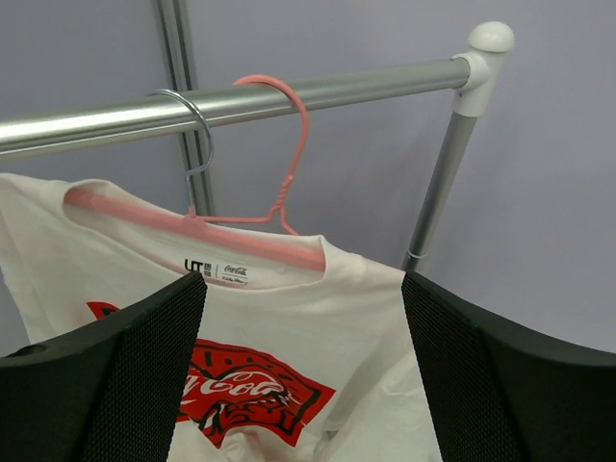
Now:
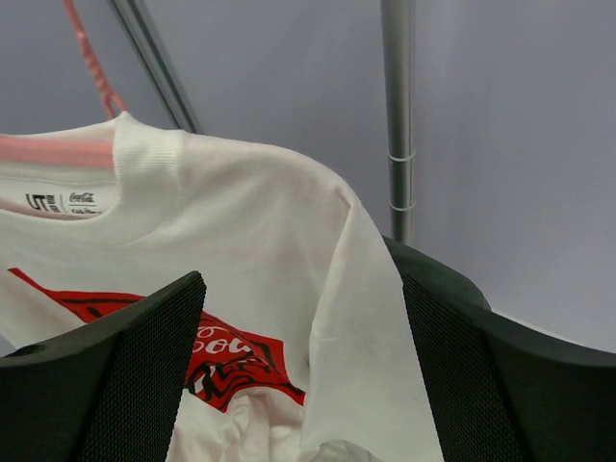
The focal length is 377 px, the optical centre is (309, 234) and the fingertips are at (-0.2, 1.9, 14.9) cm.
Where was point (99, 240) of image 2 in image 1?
[244, 303]
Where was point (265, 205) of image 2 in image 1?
[393, 305]
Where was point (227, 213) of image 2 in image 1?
[365, 304]
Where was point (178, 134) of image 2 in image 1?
[361, 258]
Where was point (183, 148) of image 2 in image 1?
[366, 269]
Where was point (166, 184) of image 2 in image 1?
[343, 285]
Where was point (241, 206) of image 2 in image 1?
[379, 303]
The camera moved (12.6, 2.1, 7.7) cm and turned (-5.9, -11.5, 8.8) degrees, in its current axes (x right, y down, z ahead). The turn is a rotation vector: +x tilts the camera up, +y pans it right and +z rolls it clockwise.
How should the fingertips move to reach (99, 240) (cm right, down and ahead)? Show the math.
In image 1: (244, 303)
Lens distortion: small
With the camera's turn undone = (244, 303) rotated by (5.9, 11.5, -8.8) degrees = (329, 266)
Shift in x = 329 − 99 = 230 px
Pixels from centre = 329 − 309 = 20 px
Depth = (focal length × move right − pixels from centre × move ahead) / shift = (377 × 12.6 − 20 × 7.7) / 230 = (4750.2 − 154) / 230 = 4596.2 / 230 = 20.0 cm
Right of the camera ≈ -11.3 cm
Down from the camera ≈ 0.3 cm
Offset = (right, down, depth) − fingertips = (-11.3, 0.3, 20.0) − (-0.2, 1.9, 14.9) = (-11.1, -1.6, 5.1) cm
Between the fingers? no
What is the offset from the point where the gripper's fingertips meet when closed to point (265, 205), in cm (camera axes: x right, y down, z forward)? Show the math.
In image 1: (393, 305)
Lens distortion: small
With the camera's turn undone = (393, 305) rotated by (5.9, 11.5, -8.8) degrees = (483, 249)
Shift in x = 483 − 265 = 218 px
Pixels from centre = 483 − 309 = 174 px
Depth = (focal length × move right − pixels from centre × move ahead) / shift = (377 × 12.6 − 174 × 7.7) / 218 = (4750.2 − 1339.8) / 218 = 3410.4 / 218 = 15.6 cm
Right of the camera = (x − centre x) × depth / focal length = (265 − 309) × 15.6 / 377 = -1.8 cm
Down from the camera = (y − centre y) × depth / focal length = (205 − 234) × 15.6 / 377 = -1.2 cm
Offset = (right, down, depth) − fingertips = (-1.8, -1.2, 15.6) − (-0.2, 1.9, 14.9) = (-1.6, -3.1, 0.7) cm
Between the fingers? no
